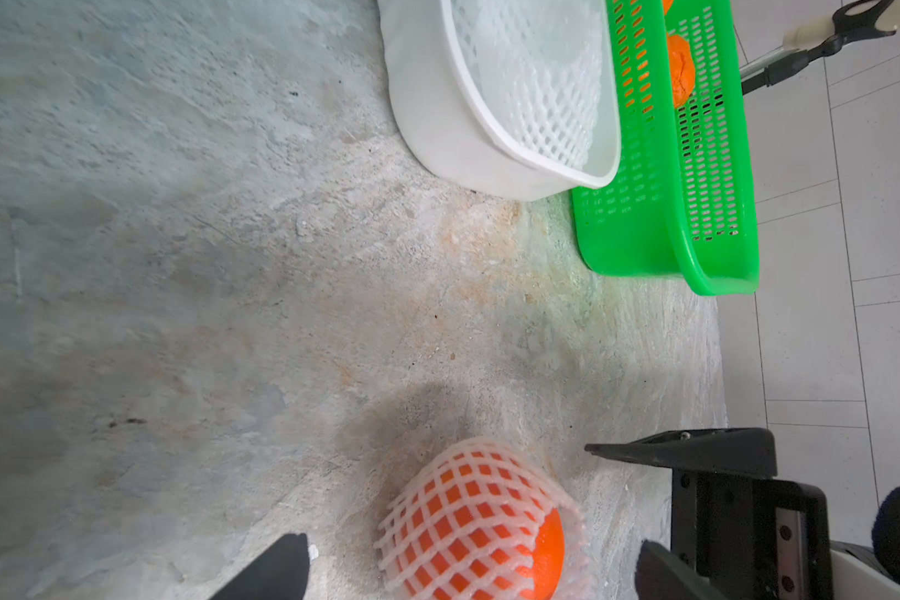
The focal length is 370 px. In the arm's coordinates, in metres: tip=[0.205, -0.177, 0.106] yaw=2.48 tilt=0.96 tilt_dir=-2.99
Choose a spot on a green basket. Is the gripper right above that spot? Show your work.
Green basket: pixel (670, 221)
Going straight down, the gripper lands at: (326, 487)
Gap right in the picture ≈ 0.181 m
Gap up in the picture ≈ 0.143 m
Picture right, in the arm's axes = (cos(yaw), sin(yaw)) = (cos(2.48), sin(2.48)) = (-0.789, 0.614)
Picture up, in the arm's axes = (-sin(yaw), cos(yaw)) = (-0.614, -0.789)
Move = gap right * picture right + gap up * picture up = 0.181 * (-0.789, 0.614) + 0.143 * (-0.614, -0.789) = (-0.231, -0.002) m
New position = tip + move = (0.205, -0.177) + (-0.231, -0.002) = (-0.026, -0.179) m
Length of the move = sqrt((-0.231)^2 + (-0.002)^2) = 0.231 m
Lined up (within 0.02 m)? 0.231 >= 0.02, so no
